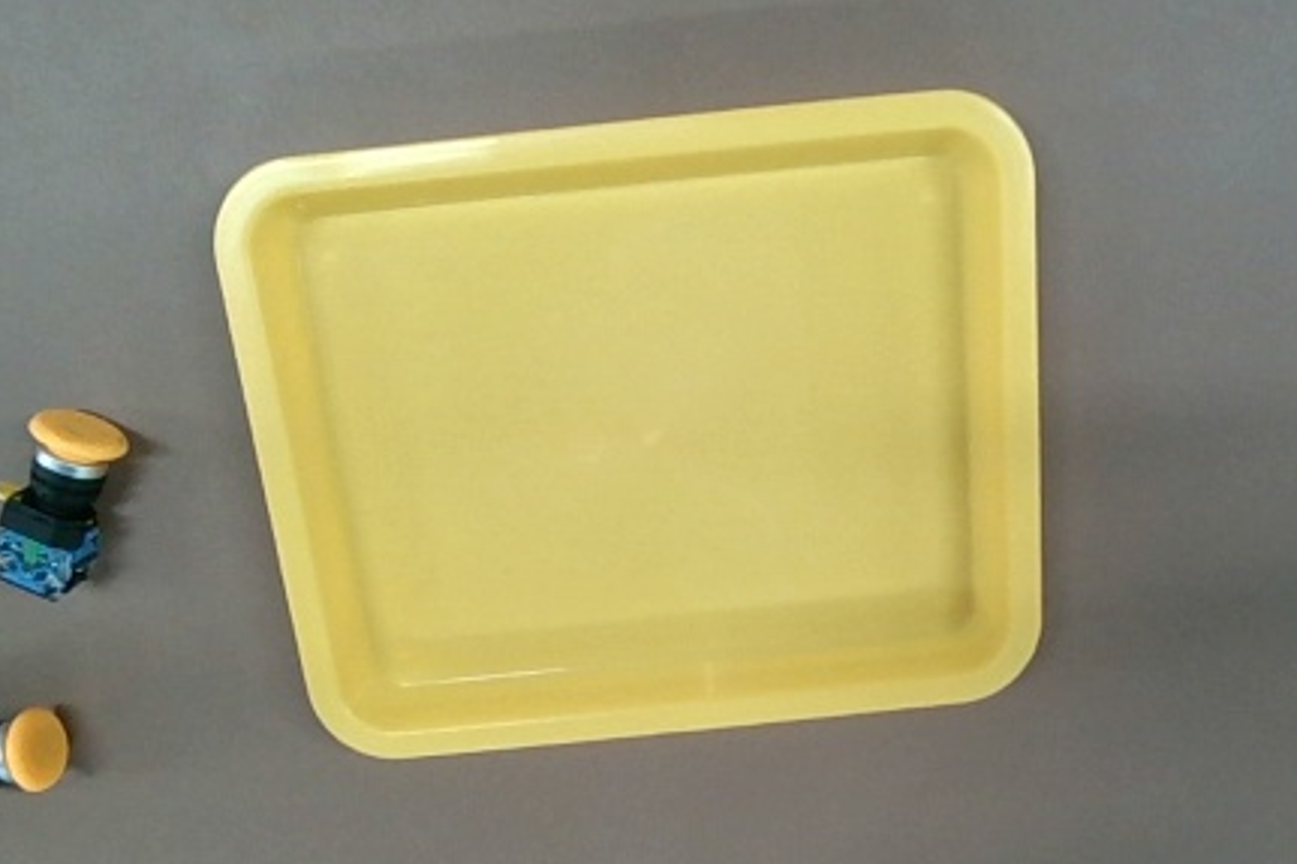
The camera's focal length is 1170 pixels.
Question: Suppose two grippers wait at opposite side edges of the image. Which one, left or right, has the longer reach to the yellow button at (79, 438)?
1) left
2) right
Answer: 2

Question: Sharing only one half of the picture, right or left, which half would mostly show the yellow button at (79, 438)?
1) left
2) right
Answer: 1

